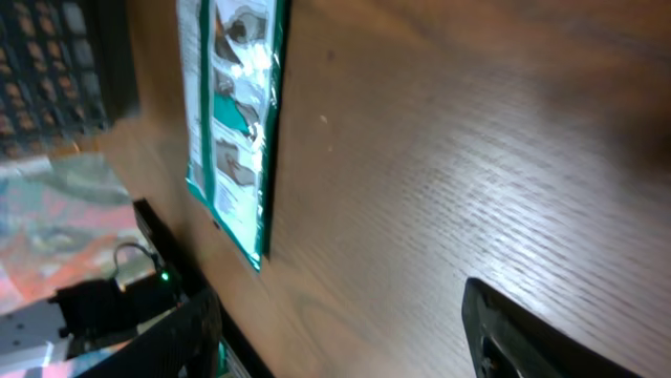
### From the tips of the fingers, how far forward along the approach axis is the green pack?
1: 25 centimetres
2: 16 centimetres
2

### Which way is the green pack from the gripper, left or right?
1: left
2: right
1

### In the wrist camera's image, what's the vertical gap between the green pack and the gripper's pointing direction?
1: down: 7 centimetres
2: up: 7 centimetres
2

